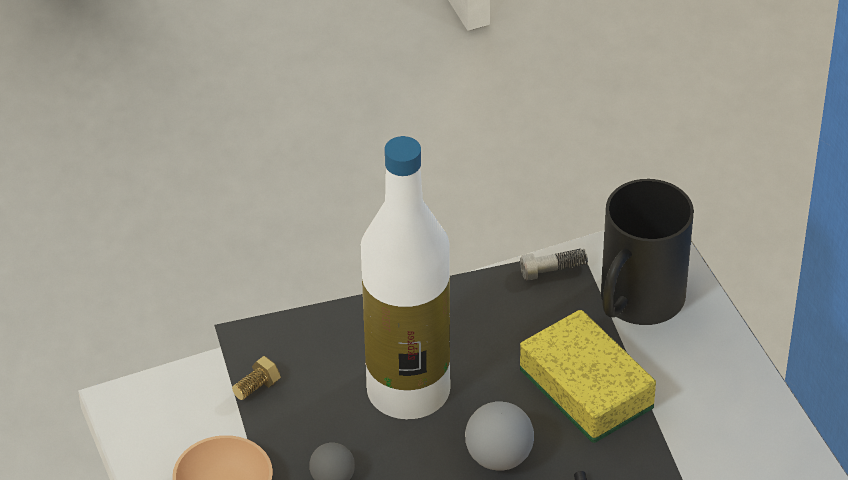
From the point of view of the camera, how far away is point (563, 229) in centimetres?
353.5

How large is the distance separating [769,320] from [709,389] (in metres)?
1.162

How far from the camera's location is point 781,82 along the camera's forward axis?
3742 millimetres

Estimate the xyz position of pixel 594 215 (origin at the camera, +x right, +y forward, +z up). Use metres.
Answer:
(0.242, 3.554, 0.035)

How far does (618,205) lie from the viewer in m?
2.304

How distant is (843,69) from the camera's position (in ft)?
7.756

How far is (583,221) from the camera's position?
3.546 m

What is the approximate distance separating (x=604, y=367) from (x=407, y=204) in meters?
0.275

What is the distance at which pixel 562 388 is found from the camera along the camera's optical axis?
222.8 cm

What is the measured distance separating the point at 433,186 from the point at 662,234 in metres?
1.277

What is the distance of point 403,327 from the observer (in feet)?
7.085

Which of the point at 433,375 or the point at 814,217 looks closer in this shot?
the point at 433,375

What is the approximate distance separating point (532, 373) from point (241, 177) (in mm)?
1412

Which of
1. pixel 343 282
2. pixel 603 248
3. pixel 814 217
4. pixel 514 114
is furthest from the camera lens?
pixel 514 114

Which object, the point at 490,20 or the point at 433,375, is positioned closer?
the point at 433,375

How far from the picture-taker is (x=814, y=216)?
2.524 metres

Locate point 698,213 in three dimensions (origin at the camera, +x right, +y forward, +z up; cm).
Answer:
(38.9, 355.4, 3.8)
